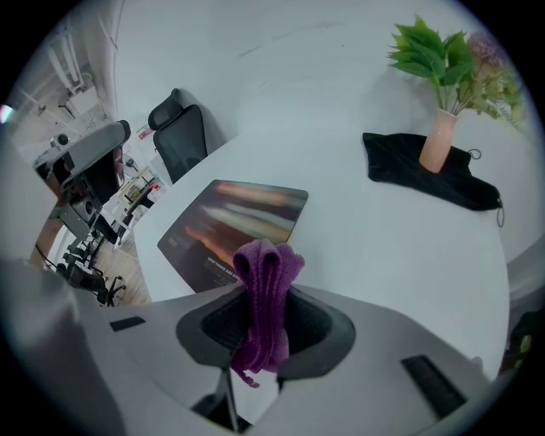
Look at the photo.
[request] Which is closest to the camera between the purple cloth near (265, 299) and the spot at pixel (275, 140)?
[reply] purple cloth near (265, 299)
[request] How far apart, point to point, are the spot at pixel (275, 140) and the purple cloth near (265, 299)? Answer in cm.
[reply] 42.8
[request] How far is the spot at pixel (186, 117) to the spot at pixel (182, 165)? Answer in cm.
[reply] 31.6
[request] What's the camera's distance to the spot at pixel (272, 215)? Answer in cm.
[reply] 18.7
[request] Report the depth value at the spot at pixel (183, 169). Answer in cm.
[reply] 75.2
[request] Which object has the greater depth, the spot at pixel (205, 212) or the spot at pixel (182, 165)?
[reply] spot at pixel (182, 165)
[request] What distance is the spot at pixel (186, 117) from the camera at? Answer in cm.
[reply] 52.7
[request] Can you tell if the spot at pixel (388, 259) is more than 8 cm away from the camera? (yes/no)
[reply] yes
